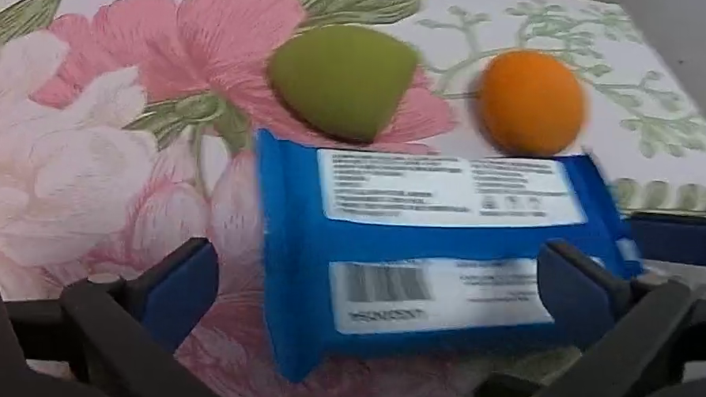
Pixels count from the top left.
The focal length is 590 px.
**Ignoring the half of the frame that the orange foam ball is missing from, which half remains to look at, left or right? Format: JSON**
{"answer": "right"}

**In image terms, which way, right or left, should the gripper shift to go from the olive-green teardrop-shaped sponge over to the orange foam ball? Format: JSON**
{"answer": "right"}

